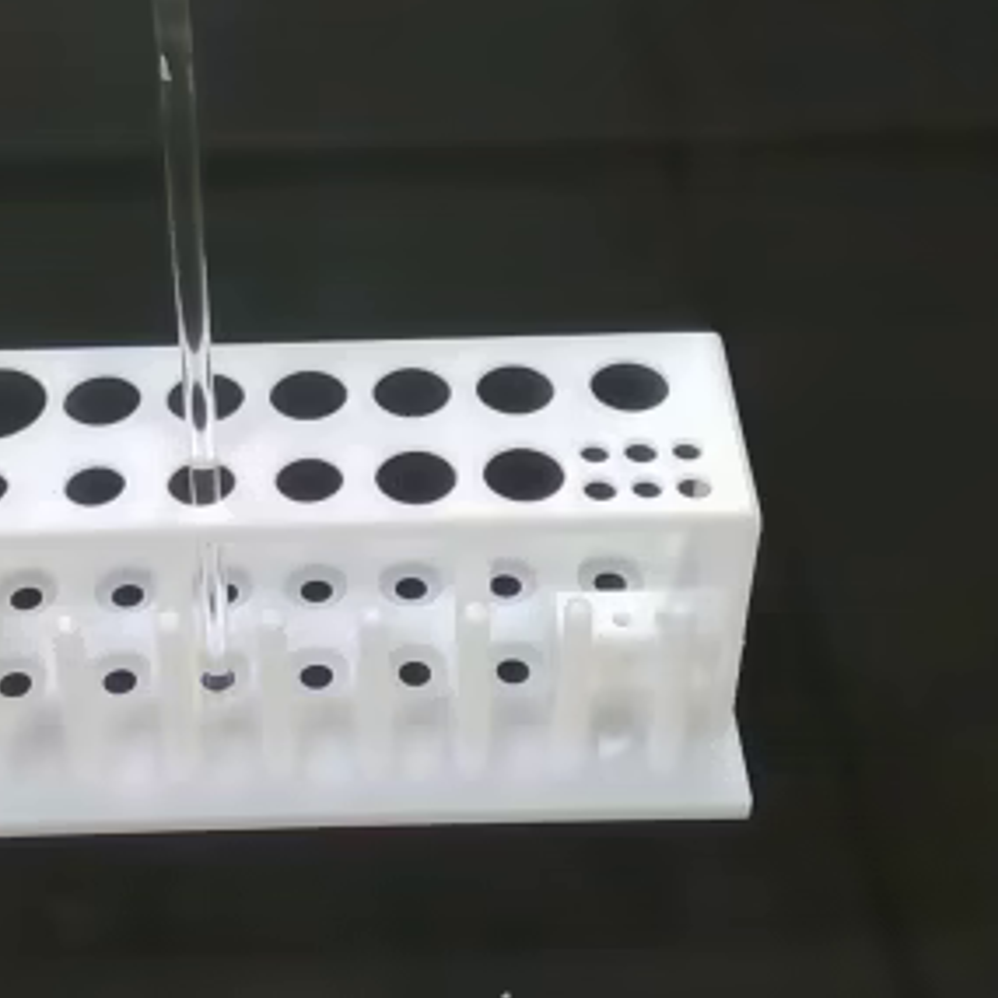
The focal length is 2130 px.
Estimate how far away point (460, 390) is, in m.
0.587
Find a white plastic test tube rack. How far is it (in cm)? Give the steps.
Position in the image: (484, 537)
Endpoints: (317, 346), (329, 826)
Size in the image = √((329 - 317)² + (826 - 346)²) = 480 px
Real size ≈ 13.2 cm
Distance from the camera = focal length · real size / size in the image = 2130 · 13.2 / 480 = 58.6 cm
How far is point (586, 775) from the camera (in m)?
0.589
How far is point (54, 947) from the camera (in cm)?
55.9
